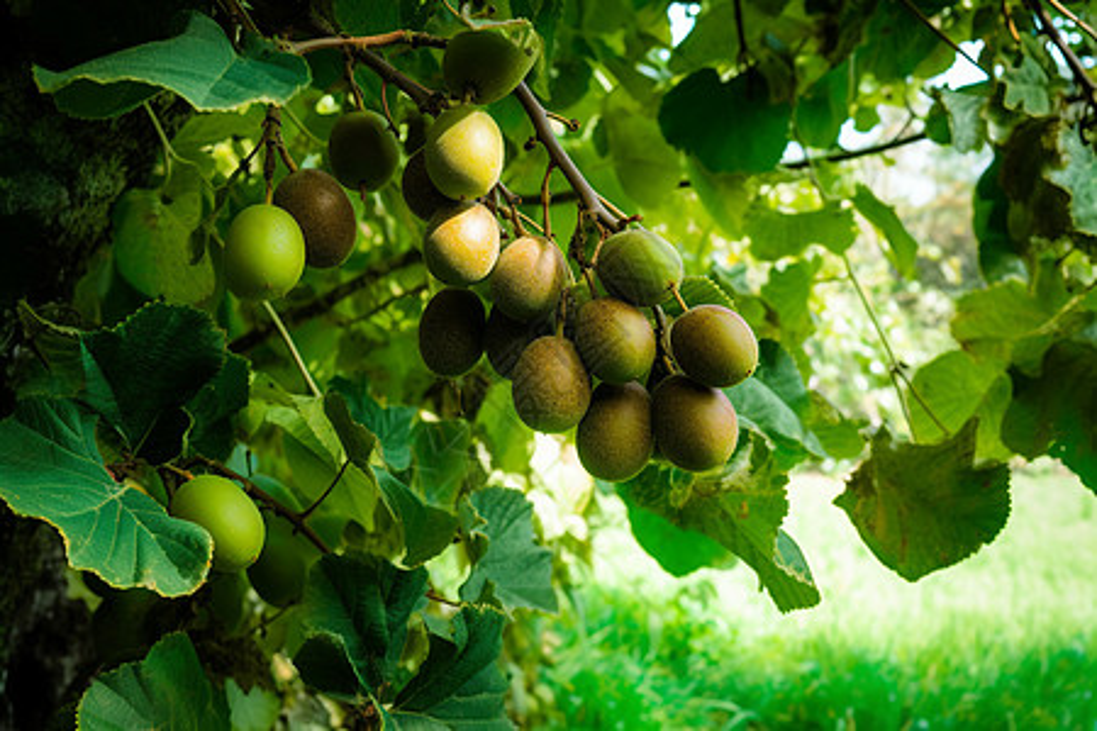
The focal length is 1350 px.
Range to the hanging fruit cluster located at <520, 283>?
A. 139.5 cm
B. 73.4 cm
B
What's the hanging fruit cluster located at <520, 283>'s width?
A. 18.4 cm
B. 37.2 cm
A
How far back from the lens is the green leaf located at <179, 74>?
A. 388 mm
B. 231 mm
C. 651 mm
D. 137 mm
C
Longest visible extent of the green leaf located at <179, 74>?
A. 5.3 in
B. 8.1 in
A
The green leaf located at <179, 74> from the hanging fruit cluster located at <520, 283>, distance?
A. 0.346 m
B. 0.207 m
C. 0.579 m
B
